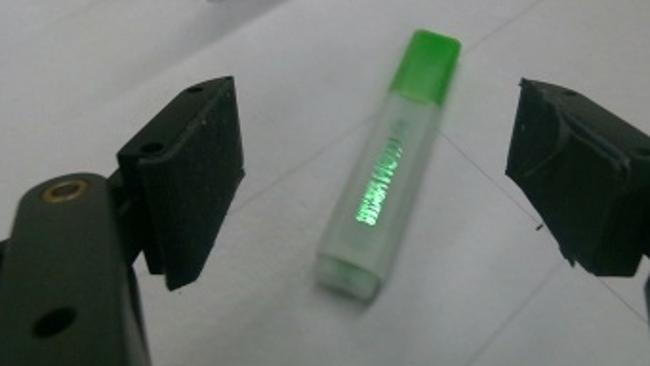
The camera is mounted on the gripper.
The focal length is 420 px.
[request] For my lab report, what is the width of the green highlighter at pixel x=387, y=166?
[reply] About 26 mm.
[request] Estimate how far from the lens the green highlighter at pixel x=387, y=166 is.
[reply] About 158 mm.
